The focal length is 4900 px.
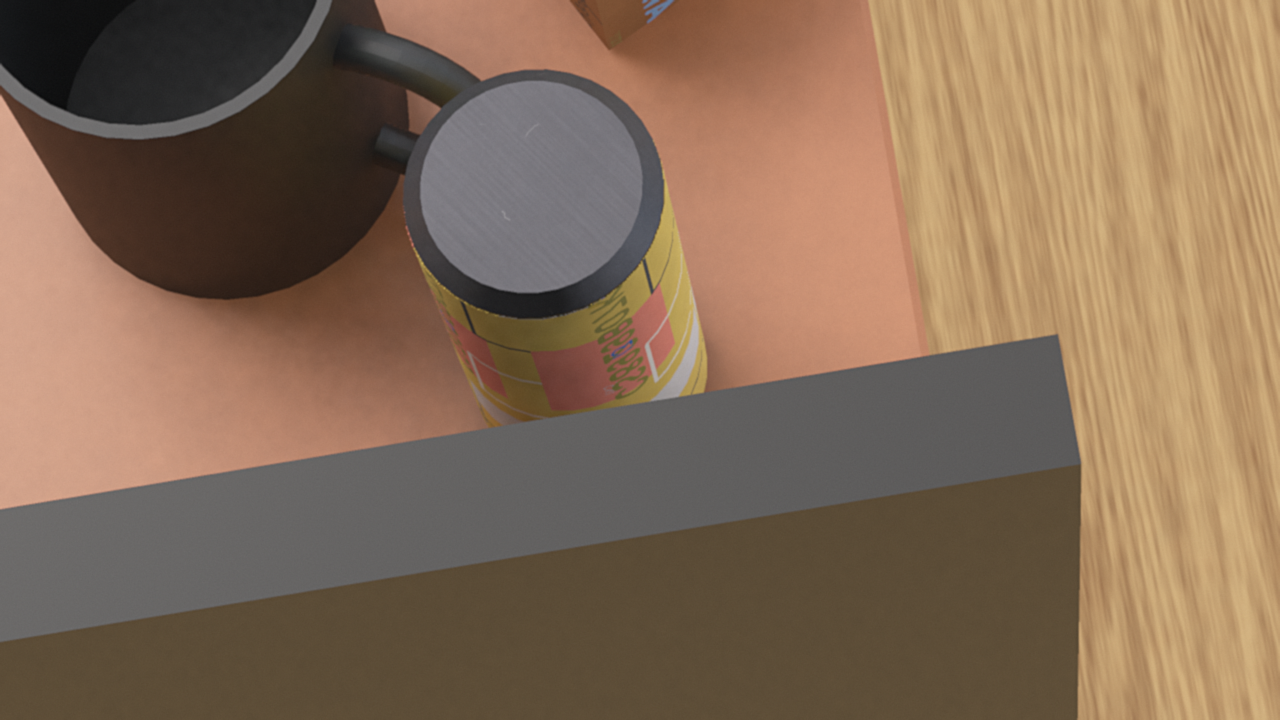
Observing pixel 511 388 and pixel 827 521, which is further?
pixel 511 388

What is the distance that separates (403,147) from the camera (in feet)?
3.607

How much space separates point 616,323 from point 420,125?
0.487 feet

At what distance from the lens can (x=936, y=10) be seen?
214.3cm

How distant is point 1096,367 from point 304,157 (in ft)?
3.489

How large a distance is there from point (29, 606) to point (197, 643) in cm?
2.9

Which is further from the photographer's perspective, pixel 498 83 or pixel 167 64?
pixel 167 64

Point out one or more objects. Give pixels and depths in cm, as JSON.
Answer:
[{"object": "mug", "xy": [235, 162], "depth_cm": 104.3}]

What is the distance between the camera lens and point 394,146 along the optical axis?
109.9 cm

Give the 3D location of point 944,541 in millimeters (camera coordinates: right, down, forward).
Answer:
(46, 27, 742)

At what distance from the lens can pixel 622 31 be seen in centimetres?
113.0

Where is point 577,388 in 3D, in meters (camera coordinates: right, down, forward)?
(-0.013, 0.006, 1.031)

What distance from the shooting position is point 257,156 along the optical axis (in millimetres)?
1045

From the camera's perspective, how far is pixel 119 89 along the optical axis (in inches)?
44.81

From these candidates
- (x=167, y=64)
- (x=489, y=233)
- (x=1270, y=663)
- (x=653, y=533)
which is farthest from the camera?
(x=1270, y=663)

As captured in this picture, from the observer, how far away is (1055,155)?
83.43 inches

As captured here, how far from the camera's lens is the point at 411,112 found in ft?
3.724

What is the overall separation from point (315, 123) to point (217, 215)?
34 millimetres
